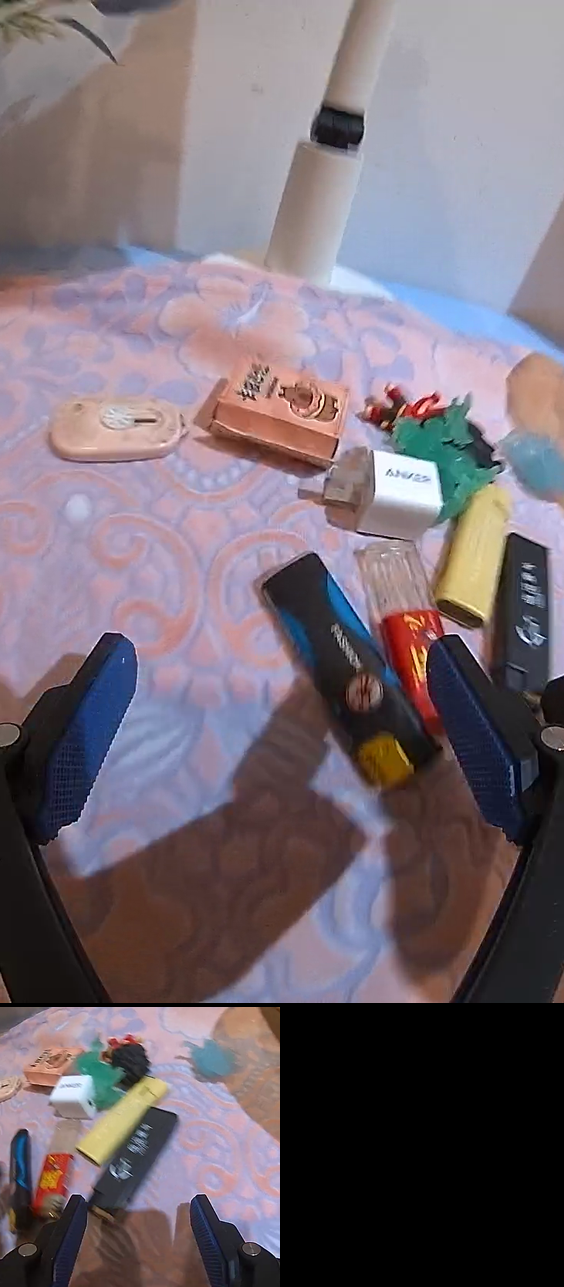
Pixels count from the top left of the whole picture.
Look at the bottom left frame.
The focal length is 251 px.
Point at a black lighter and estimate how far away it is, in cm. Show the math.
Location: (135, 1157)
Edges: (115, 1151), (148, 1172)
Apparent span = sqrt((148 - 115)**2 + (1172 - 1151)**2) = 39 px
True span ~ 2.4 cm
Distance from the camera = focal length * true span / apparent span = 251 * 2.4 / 39 = 15.4 cm
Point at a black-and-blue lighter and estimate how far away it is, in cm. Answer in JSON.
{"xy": [20, 1169], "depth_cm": 15.7}
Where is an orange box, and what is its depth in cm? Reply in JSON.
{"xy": [52, 1064], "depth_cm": 21.7}
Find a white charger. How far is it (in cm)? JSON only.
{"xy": [73, 1094], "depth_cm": 17.5}
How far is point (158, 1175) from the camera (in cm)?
15.0
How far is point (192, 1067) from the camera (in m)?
0.199
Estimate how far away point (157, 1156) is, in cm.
15.2
